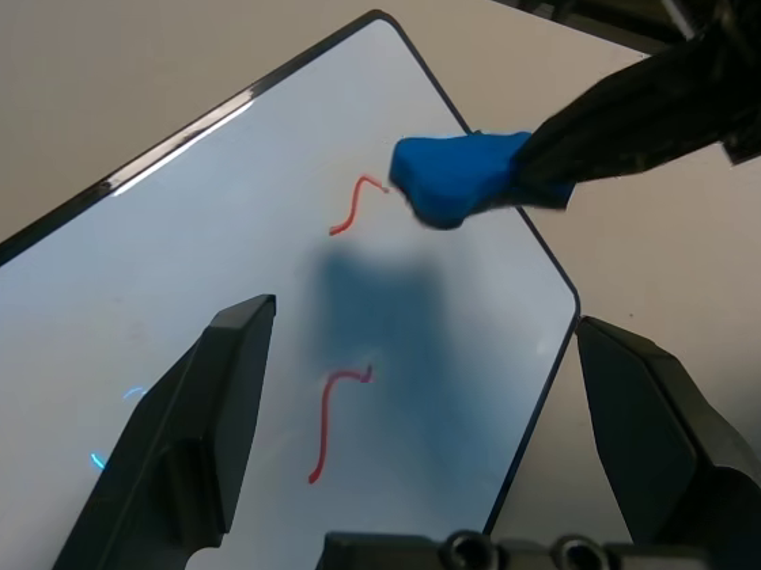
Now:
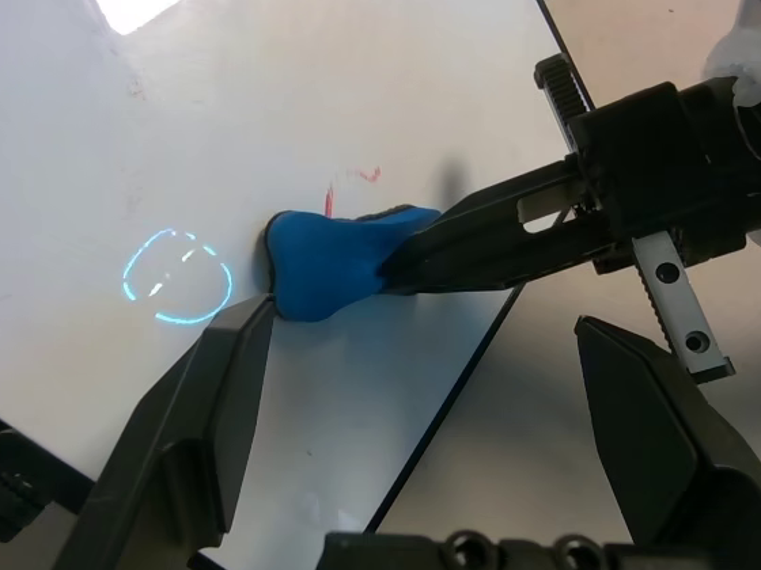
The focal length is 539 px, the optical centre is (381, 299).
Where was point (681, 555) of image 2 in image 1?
on the gripper
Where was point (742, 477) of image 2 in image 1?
on the gripper
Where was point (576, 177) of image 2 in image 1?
moved
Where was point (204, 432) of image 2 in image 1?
on the gripper
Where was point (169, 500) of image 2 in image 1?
on the gripper
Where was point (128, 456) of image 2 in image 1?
on the gripper
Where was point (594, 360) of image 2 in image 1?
on the gripper
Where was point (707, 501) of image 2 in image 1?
on the gripper
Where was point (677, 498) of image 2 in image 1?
on the gripper
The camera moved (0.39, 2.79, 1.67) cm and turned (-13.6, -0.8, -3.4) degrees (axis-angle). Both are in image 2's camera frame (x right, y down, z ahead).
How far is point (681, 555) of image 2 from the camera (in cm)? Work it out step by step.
In image 1: it moves with the camera, so can't triangulate
Depth ≈ 6.1 cm
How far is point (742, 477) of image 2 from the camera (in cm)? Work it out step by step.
In image 1: it moves with the camera, so can't triangulate
Depth ≈ 7.6 cm
